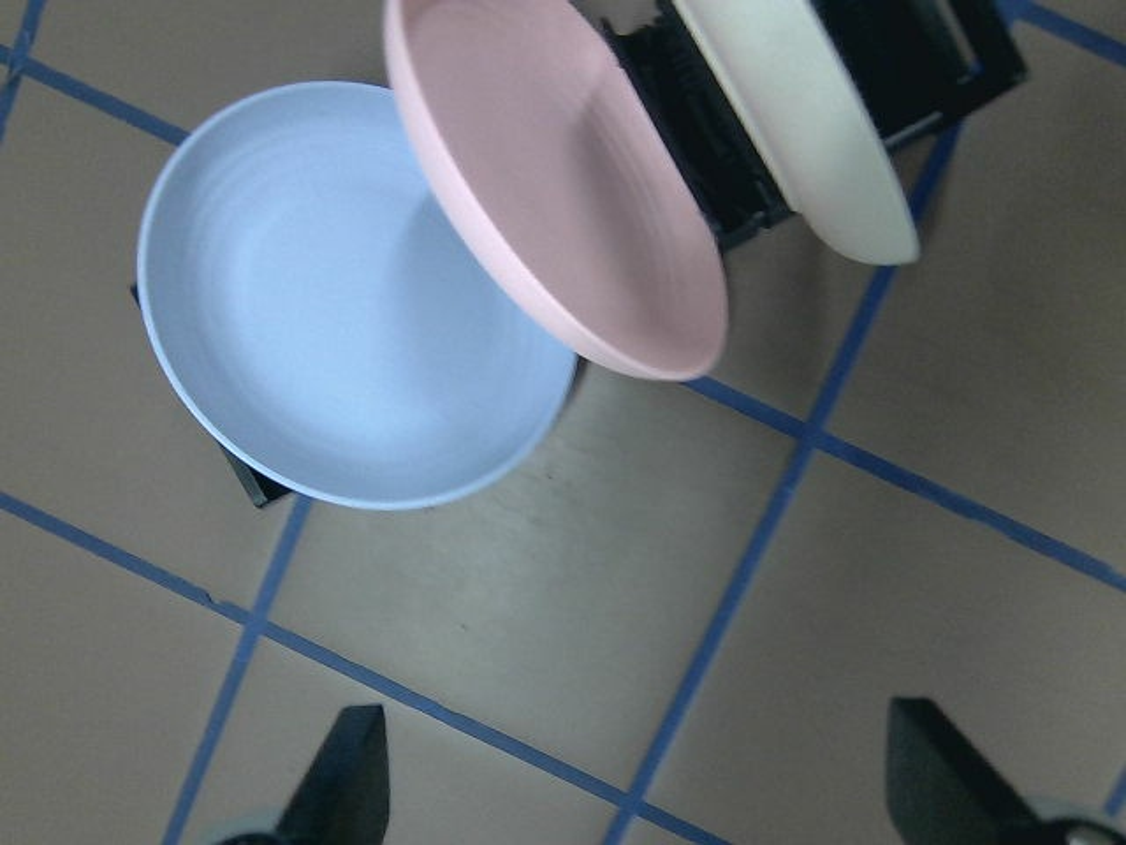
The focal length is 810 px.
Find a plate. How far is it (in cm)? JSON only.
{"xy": [329, 330], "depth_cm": 41.9}
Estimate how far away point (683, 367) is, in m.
0.326
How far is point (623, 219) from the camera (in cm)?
35.7
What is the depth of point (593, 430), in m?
0.420
